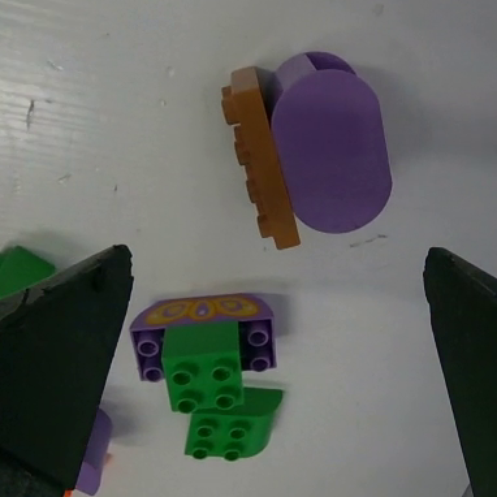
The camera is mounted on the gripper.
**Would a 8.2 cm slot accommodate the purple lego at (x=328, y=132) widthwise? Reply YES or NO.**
YES

